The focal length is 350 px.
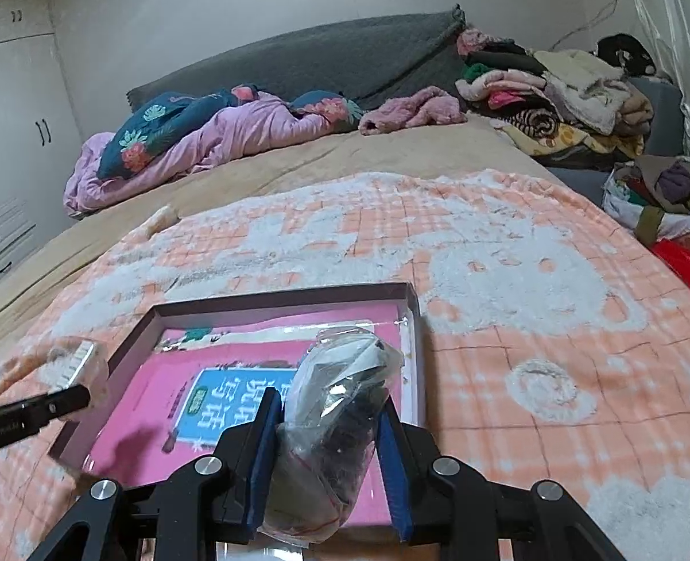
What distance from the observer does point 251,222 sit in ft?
2.15

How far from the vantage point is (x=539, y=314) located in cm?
30.9

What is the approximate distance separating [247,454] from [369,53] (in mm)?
2067

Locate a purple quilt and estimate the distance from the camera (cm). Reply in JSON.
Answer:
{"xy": [227, 141], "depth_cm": 136.7}

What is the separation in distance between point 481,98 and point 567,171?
0.50m

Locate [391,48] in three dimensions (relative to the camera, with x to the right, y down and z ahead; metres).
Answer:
(0.272, -1.290, 1.638)

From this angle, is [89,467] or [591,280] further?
[591,280]

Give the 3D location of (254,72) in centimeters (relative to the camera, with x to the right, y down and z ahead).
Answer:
(-50.7, -123.2, 176.5)

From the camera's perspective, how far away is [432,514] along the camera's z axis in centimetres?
6.1

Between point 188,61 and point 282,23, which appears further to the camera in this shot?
point 188,61

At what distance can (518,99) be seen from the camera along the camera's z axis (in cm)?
122.8

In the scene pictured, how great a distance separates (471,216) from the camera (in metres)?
0.53

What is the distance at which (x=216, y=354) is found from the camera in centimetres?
33.9

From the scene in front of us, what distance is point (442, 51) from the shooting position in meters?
1.59

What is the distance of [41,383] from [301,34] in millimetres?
2125

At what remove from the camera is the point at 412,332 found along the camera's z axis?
0.30 meters

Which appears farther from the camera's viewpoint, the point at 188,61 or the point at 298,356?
the point at 188,61

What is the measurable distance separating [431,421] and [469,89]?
5.591ft
